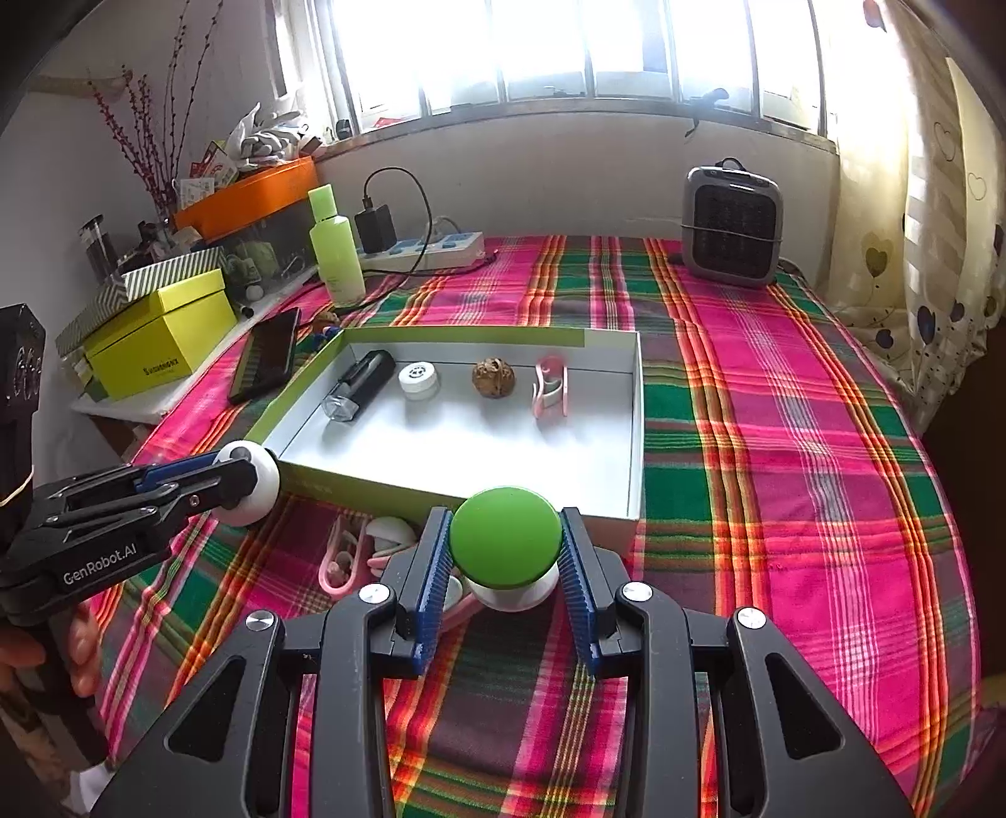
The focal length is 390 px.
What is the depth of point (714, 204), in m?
0.315
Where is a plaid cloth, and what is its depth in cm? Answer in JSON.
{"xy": [794, 495], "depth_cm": 17.4}
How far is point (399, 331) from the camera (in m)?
0.297
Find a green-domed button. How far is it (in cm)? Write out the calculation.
Position in the image: (504, 532)
Edges: (449, 538), (561, 538)
Span in the image = 561 - 449 = 112 px
Actual span: about 3.2 cm
Distance from the camera = focal length * actual span / span in the image = 390 * 3.2 / 112 = 11.1 cm
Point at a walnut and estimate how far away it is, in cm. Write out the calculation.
Position in the image: (494, 379)
Edges: (472, 377), (515, 377)
Span in the image = 515 - 472 = 43 px
Actual span: about 2.8 cm
Distance from the camera = focal length * actual span / span in the image = 390 * 2.8 / 43 = 25.4 cm
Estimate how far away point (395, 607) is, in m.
0.076
